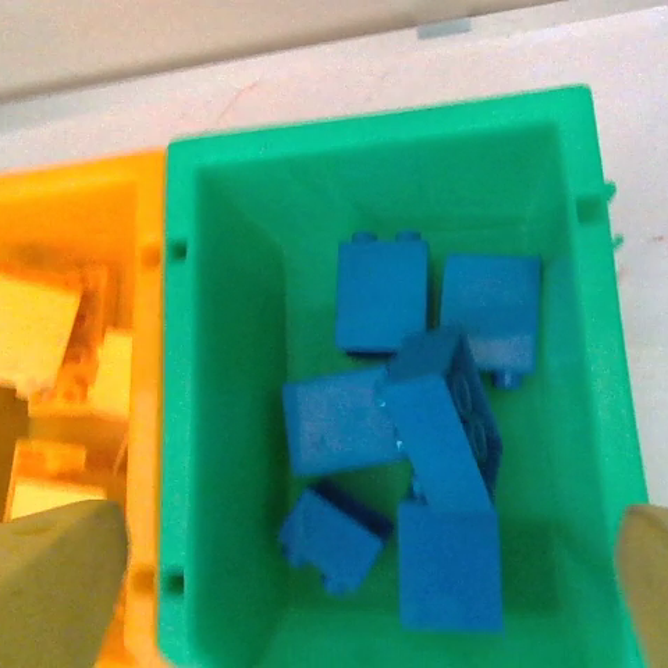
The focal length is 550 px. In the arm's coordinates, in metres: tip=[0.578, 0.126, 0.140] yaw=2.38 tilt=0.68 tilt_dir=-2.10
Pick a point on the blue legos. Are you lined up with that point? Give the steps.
Blue legos: pixel (432, 433)
Where the gripper would land, going straight down: (415, 491)
Error right in the image ~ 0.006 m
Error up in the image ~ 0.018 m
Image right, in the arm's axes = (cos(yaw), sin(yaw)) = (cos(2.38), sin(2.38)) = (-0.724, 0.690)
Image up, in the arm's axes = (-sin(yaw), cos(yaw)) = (-0.690, -0.724)
Move = error right * image right + error up * image up = 0.006 * (-0.724, 0.690) + 0.018 * (-0.690, -0.724) = (-0.017, -0.009) m
Target = tip + move = (0.578, 0.126) + (-0.017, -0.009) = (0.561, 0.117) m
Distance to move = sqrt((-0.017)**2 + (-0.009)**2) = 0.019 m
Lined up (within 0.02 m)? 0.019 < 0.02, so yes
